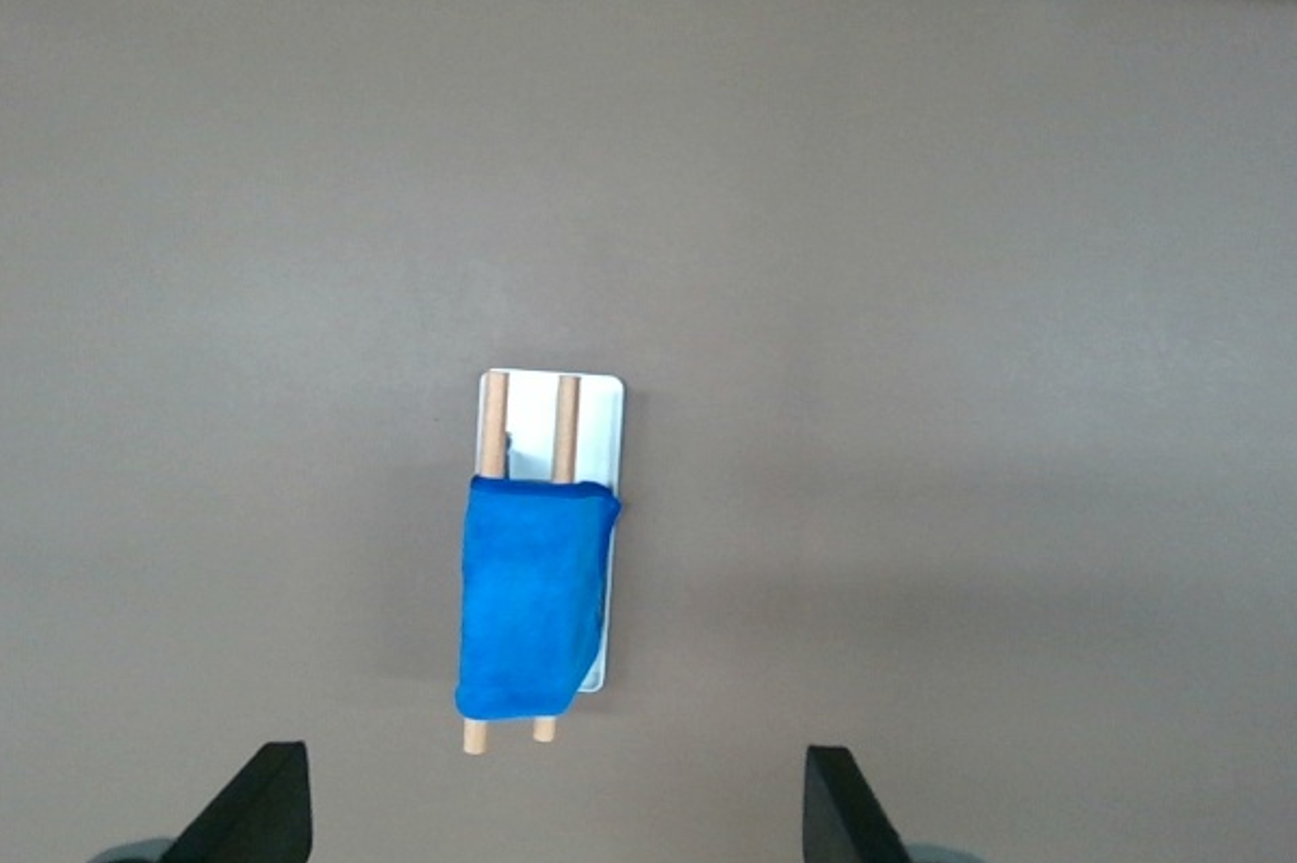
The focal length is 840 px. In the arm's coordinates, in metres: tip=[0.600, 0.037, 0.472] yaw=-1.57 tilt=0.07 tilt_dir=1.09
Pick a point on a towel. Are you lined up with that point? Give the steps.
Towel: at (534, 603)
Going straight down, the gripper lands at: (638, 527)
Error right in the image ≈ -0.062 m
Error up in the image ≈ -0.034 m
Image right, in the arm's axes = (cos(yaw), sin(yaw)) = (cos(-1.57), sin(-1.57)) = (0.001, -1.000)
Image up, in the arm's axes = (-sin(yaw), cos(yaw)) = (1.000, 0.001)
Move = error right × image right + error up × image up = -0.062 × (0.001, -1.000) + (-0.034) × (1.000, 0.001) = (-0.034, 0.062) m
Goal = tip + move = (0.600, 0.037) + (-0.034, 0.062) = (0.566, 0.099) m
Length of the move = √((-0.034)² + 0.062²) = 0.071 m
Lined up (within 0.02 m)? 0.071 ≥ 0.02, so no
